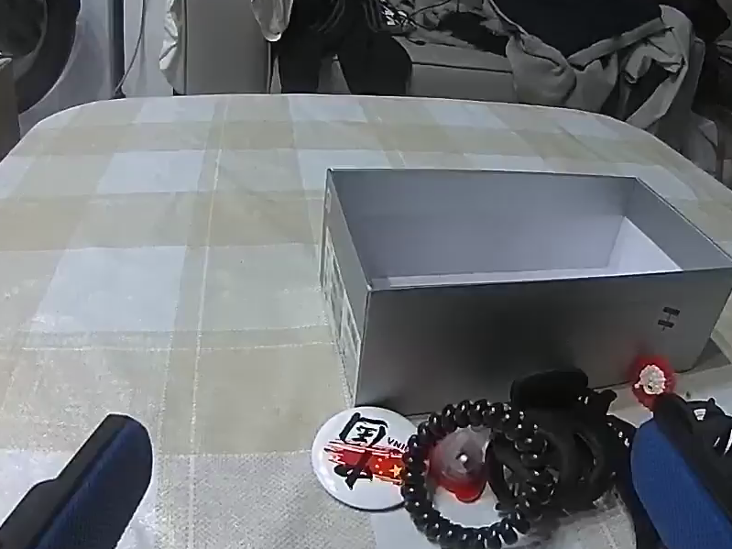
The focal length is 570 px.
<question>A puck slides from the open grey box located at (538,315) horizontally toward the right border of the image. Will it go over the image's central vertical line?</question>
<answer>no</answer>
<question>Suppose you trimmed away the right half of the picture. Would most of the open grey box located at (538,315) remain?</question>
<answer>no</answer>
